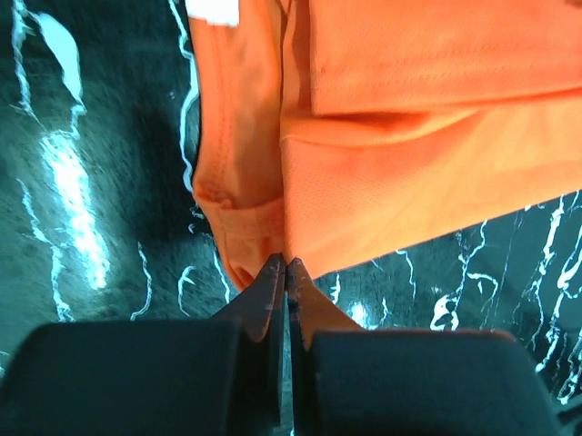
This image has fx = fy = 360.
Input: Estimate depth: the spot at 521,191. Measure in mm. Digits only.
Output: 214
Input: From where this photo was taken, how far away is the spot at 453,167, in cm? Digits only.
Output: 18.5
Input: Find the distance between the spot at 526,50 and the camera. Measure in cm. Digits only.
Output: 16.6
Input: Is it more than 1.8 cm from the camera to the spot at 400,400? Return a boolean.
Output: true
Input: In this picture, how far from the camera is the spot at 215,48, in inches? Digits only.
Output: 5.3
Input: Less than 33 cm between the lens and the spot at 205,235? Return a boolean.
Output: true
